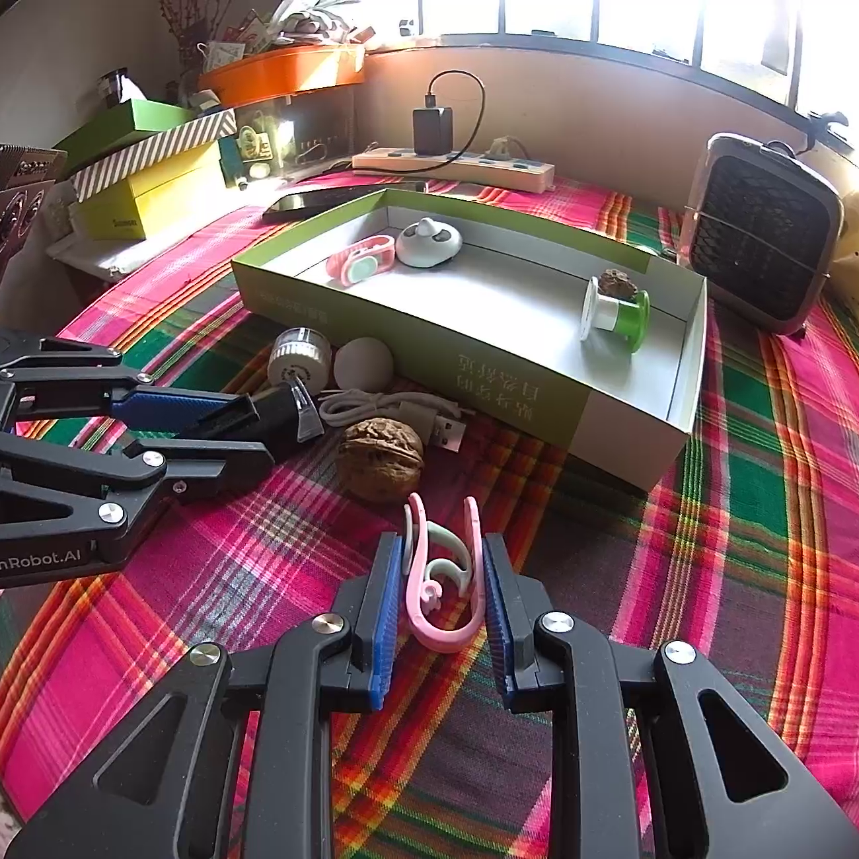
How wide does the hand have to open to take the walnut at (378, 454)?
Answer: Somewhere near 2.9 centimetres.
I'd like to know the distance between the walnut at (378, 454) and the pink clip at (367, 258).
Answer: Around 15.1 centimetres, point to point.
